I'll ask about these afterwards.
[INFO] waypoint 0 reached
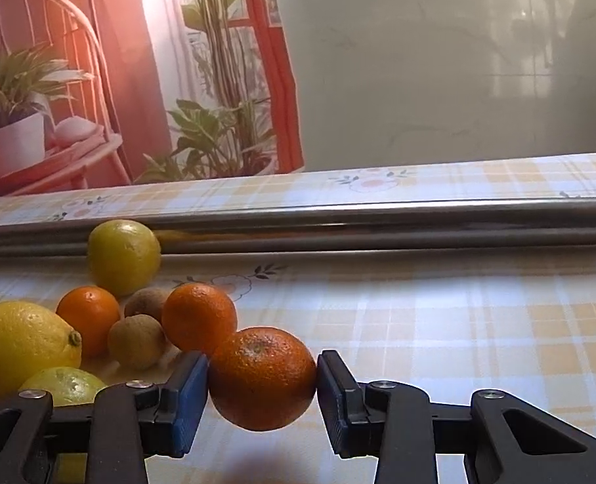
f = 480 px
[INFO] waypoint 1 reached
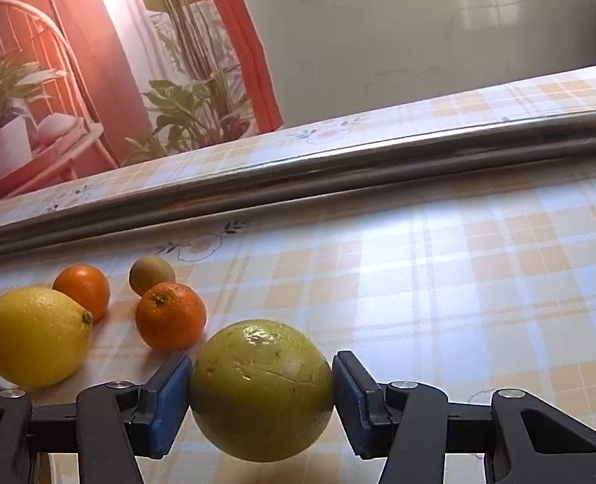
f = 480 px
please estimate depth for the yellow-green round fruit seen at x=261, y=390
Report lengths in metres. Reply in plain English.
Along the camera's viewing axis, the yellow-green round fruit seen at x=261, y=390 is 0.12m out.
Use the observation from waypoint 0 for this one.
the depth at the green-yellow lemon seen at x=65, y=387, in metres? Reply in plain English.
Seen from the camera, the green-yellow lemon seen at x=65, y=387 lies at a depth of 0.16m.
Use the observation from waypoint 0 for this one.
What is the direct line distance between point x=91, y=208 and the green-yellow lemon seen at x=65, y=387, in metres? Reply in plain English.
Taking depth into account, point x=91, y=208 and the green-yellow lemon seen at x=65, y=387 are 0.31m apart.
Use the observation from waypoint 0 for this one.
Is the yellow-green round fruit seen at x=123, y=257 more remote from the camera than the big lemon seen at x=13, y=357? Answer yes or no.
yes
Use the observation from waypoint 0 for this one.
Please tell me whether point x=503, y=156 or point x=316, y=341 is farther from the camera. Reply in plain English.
Given point x=503, y=156 and point x=316, y=341, the farther one from the lens is point x=503, y=156.
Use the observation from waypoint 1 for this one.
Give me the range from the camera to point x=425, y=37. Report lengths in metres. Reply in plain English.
The z-distance from the camera to point x=425, y=37 is 1.26m.
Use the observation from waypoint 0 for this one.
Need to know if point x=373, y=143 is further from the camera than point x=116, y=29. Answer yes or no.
yes
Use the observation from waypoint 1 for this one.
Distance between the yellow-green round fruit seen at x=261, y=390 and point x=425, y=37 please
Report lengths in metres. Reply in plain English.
Measured in 3D, the distance from the yellow-green round fruit seen at x=261, y=390 to point x=425, y=37 is 1.34m.
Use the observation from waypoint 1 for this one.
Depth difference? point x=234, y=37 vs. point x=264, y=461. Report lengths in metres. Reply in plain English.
With point x=264, y=461 set to zero depth, point x=234, y=37 sits at 0.99m.
